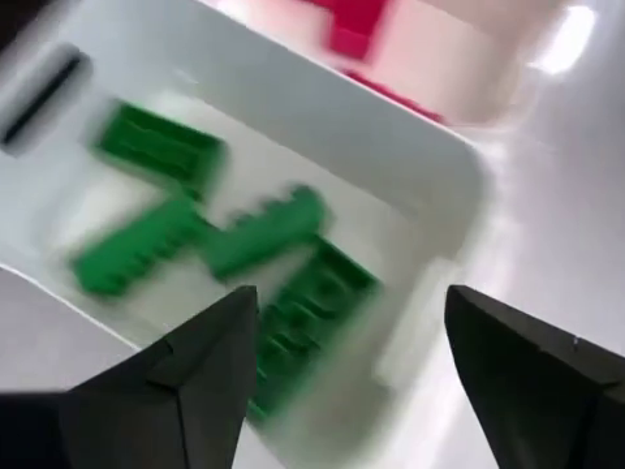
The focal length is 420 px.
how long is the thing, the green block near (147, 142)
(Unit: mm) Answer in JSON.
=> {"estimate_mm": 63}
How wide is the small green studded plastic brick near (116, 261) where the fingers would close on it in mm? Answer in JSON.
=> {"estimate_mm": 23}
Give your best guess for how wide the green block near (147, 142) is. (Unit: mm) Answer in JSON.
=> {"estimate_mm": 30}
